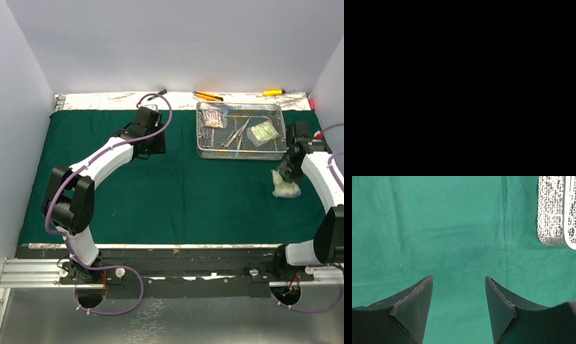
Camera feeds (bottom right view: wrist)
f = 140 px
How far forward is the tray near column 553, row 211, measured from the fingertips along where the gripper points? 14.3 centimeters.
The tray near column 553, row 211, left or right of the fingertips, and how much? Right by 16.5 centimeters.
